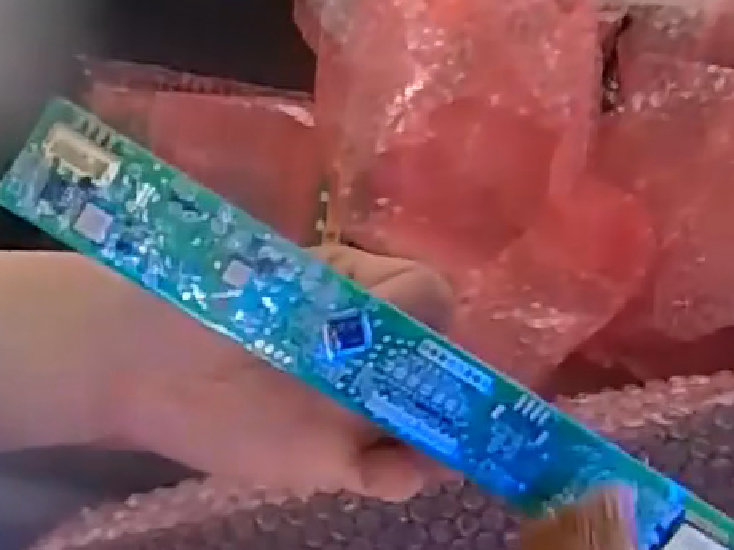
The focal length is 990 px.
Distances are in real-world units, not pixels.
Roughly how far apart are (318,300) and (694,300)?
17.93 inches

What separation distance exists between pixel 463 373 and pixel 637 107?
1.669 ft

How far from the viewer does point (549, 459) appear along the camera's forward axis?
24.0cm

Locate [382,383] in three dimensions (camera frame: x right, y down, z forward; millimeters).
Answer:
(3, 25, 227)

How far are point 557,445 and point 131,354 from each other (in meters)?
0.124

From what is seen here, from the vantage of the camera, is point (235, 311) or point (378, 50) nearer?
point (235, 311)

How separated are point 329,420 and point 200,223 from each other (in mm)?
97

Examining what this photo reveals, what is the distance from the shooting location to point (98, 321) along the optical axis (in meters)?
0.286

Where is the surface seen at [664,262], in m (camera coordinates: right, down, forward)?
(0.187, -0.008, 0.634)

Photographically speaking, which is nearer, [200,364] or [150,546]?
[200,364]

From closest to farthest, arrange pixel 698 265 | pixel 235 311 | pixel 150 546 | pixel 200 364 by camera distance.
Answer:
pixel 235 311 → pixel 200 364 → pixel 150 546 → pixel 698 265

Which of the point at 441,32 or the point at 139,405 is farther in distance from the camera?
the point at 441,32

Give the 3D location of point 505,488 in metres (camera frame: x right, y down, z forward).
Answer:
(0.034, 0.052, 0.240)

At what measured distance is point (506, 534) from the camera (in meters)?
0.402

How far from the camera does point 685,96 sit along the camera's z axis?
67.6cm

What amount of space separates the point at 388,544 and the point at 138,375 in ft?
0.514

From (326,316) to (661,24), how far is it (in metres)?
0.544

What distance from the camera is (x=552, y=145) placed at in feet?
2.157

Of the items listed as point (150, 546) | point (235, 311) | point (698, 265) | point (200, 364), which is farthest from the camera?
point (698, 265)

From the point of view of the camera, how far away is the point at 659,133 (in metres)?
0.683

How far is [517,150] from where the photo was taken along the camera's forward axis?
26.20 inches

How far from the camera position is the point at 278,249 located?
21.3 cm

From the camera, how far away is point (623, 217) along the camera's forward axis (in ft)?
2.130
